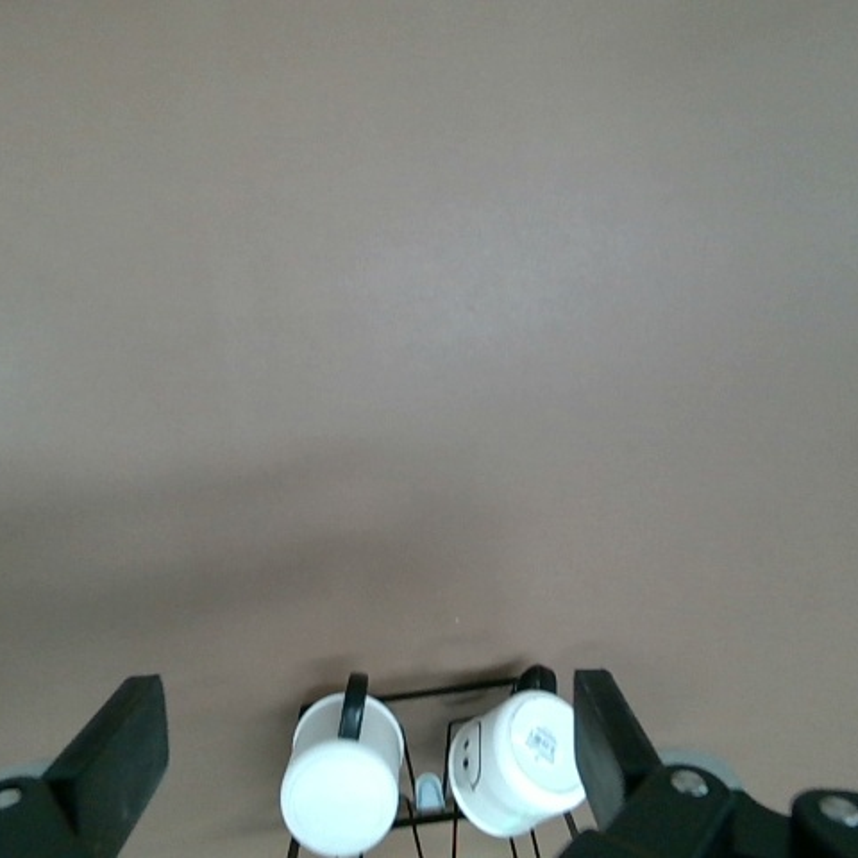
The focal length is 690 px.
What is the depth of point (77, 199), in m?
0.59
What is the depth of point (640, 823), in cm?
9.5
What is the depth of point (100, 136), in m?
0.58
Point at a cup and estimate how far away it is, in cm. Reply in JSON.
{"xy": [338, 785], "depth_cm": 49.4}
